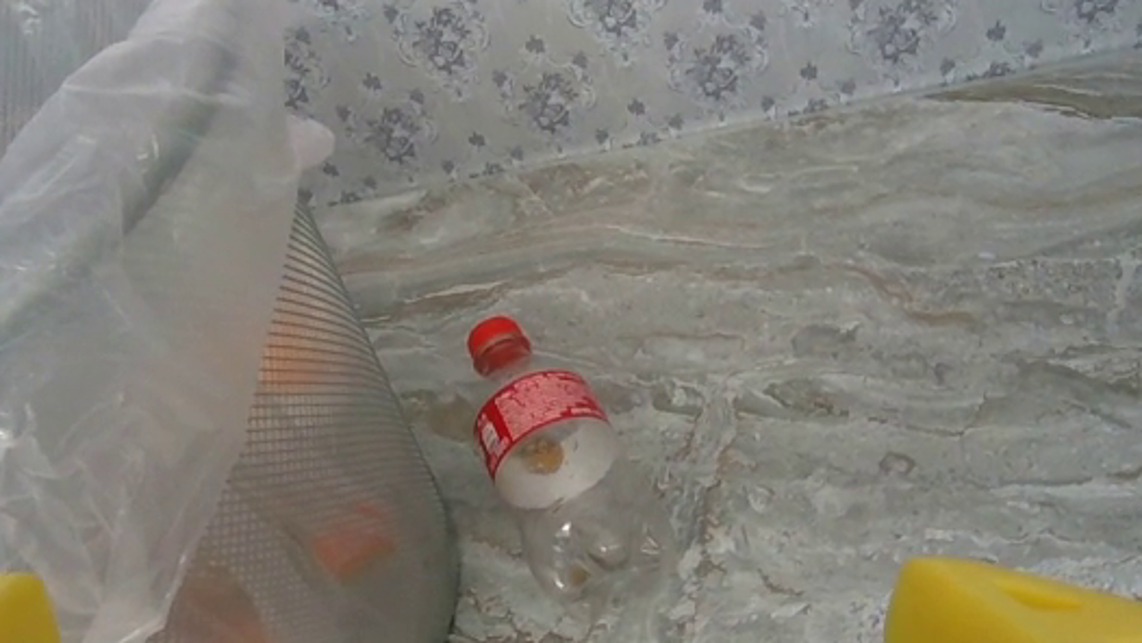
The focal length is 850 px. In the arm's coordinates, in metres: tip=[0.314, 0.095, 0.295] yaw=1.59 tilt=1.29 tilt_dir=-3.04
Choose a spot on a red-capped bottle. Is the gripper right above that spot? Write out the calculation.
Red-capped bottle: at (537, 437)
Where the gripper would land: below the image
Gap right in the image ≈ -0.032 m
Gap up in the image ≈ 0.193 m
Image right, in the arm's axes = (cos(yaw), sin(yaw)) = (cos(1.59), sin(1.59)) = (-0.019, 1.000)
Image up, in the arm's axes = (-sin(yaw), cos(yaw)) = (-1.000, -0.019)
Move = gap right × image right + gap up × image up = -0.032 × (-0.019, 1.000) + 0.193 × (-1.000, -0.019) = (-0.192, -0.036) m
Target = tip + move = (0.314, 0.095) + (-0.192, -0.036) = (0.122, 0.059) m
Distance to move = √((-0.192)² + (-0.036)²) = 0.195 m
Lined up (within 0.02 m)? 0.195 ≥ 0.02, so no
